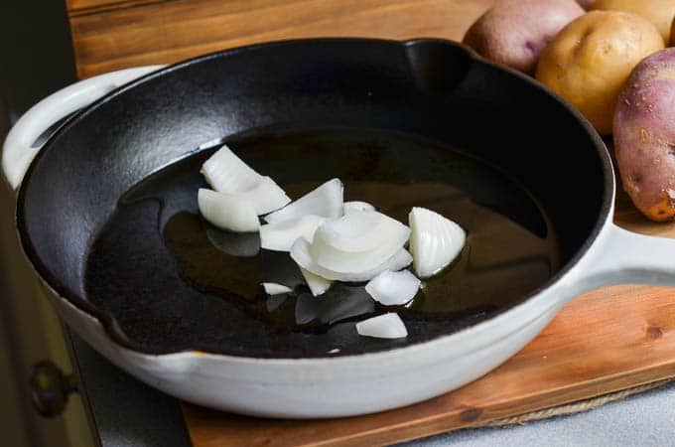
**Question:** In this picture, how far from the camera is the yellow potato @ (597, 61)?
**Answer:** 722 mm.

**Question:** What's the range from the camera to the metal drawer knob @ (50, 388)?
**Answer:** 697 mm.

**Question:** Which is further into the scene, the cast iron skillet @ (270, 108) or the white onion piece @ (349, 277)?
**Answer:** The cast iron skillet.

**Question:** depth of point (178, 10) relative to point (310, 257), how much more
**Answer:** 228 mm.

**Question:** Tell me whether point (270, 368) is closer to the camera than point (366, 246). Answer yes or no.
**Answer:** Yes.

